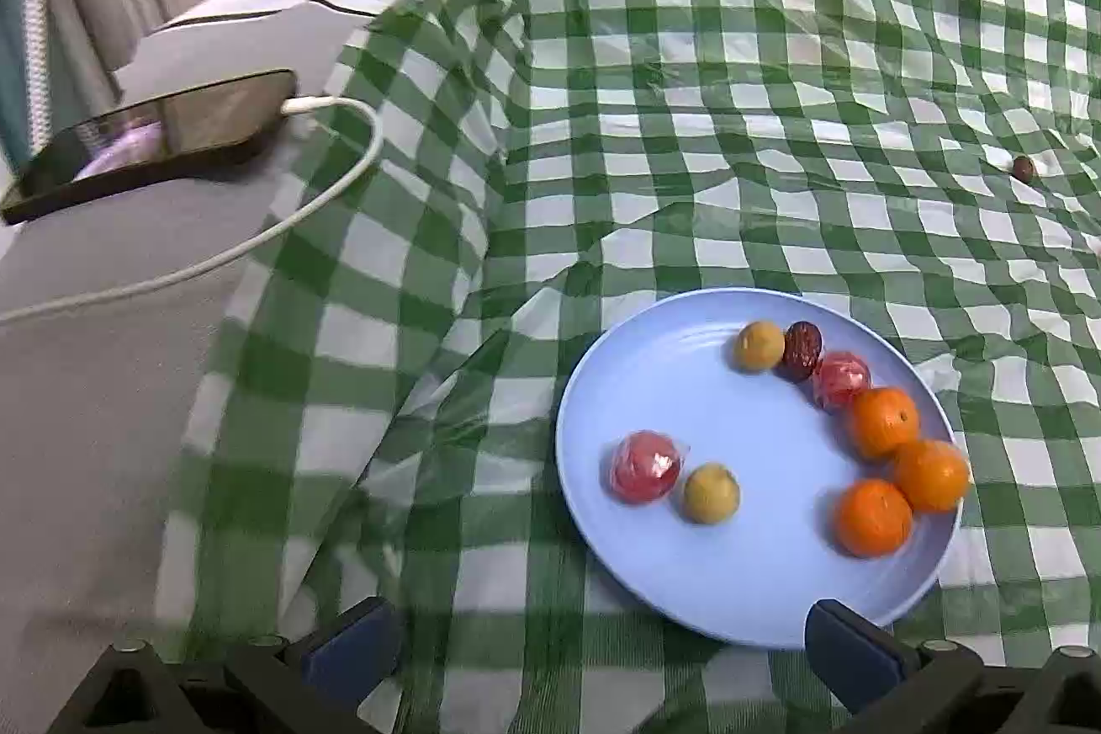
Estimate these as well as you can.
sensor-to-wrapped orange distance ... 25.6 cm
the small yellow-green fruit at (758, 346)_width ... 2.9 cm
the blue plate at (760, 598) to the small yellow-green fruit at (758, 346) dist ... 13.3 cm
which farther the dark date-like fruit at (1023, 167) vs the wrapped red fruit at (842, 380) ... the dark date-like fruit
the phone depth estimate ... 19.9 cm
